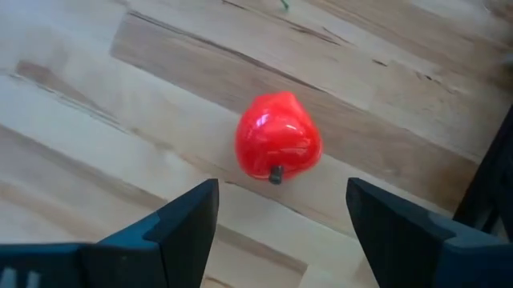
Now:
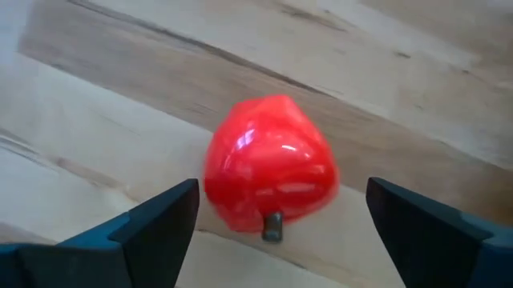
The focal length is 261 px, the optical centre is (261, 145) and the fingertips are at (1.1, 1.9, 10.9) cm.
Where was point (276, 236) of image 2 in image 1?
[277, 179]
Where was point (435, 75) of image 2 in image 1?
[404, 80]
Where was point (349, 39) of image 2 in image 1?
[341, 51]
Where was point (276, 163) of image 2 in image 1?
[281, 136]
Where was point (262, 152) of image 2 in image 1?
[272, 128]
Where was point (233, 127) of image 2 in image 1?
[254, 112]
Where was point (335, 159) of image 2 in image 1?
[323, 137]
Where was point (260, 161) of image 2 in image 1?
[271, 134]
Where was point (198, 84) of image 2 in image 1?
[232, 81]
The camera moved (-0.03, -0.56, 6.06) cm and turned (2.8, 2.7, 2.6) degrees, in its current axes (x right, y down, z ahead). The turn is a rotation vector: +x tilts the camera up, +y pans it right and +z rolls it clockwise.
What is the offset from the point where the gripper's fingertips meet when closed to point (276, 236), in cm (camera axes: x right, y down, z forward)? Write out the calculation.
Same point in image 1: (277, 179)
Lens distortion: small
With the camera's turn undone = (277, 179) rotated by (-2.8, -2.7, -2.6) degrees = (267, 191)
Parallax in y = 191 - 236 = -45 px
Pixels from centre = 191 - 145 = 46 px
Depth = (focal length * move down - pixels from centre * move ahead) / parallax = (261 * (-0.56) - 46 * 6.06) / (-45) = (-146.16 - 278.76) / (-45) = -424.92 / (-45) = 9.4 cm
Right of the camera = (x - centre x) * depth / focal length = (276 - 261) * 9.4 / 261 = 0.5 cm
Down from the camera = (y - centre y) * depth / focal length = (236 - 145) * 9.4 / 261 = 3.3 cm
From the fingertips = (right, down, depth) - fingertips = (0.5, 3.3, 9.4) - (1.1, 1.9, 10.9) = (-0.6, 1.4, -1.5) cm
Between the fingers? yes
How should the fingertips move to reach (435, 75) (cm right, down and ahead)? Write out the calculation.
Same point in image 1: (404, 80)
Lens distortion: small
With the camera's turn undone = (404, 80) rotated by (-2.8, -2.7, -2.6) degrees = (384, 89)
Parallax in x = 384 - 435 = -51 px
Pixels from centre = 384 - 261 = 123 px
Depth = (focal length * move right - pixels from centre * move ahead) / parallax = (261 * (-0.03) - 123 * 6.06) / (-51) = (-7.83 - 745.38) / (-51) = -753.21 / (-51) = 14.8 cm
Right of the camera = (x - centre x) * depth / focal length = (435 - 261) * 14.8 / 261 = 9.9 cm
Down from the camera = (y - centre y) * depth / focal length = (75 - 145) * 14.8 / 261 = -4.0 cm
From the fingertips = (right, down, depth) - fingertips = (9.9, -4.0, 14.8) - (1.1, 1.9, 10.9) = (8.8, -5.9, 3.9) cm
Between the fingers? no
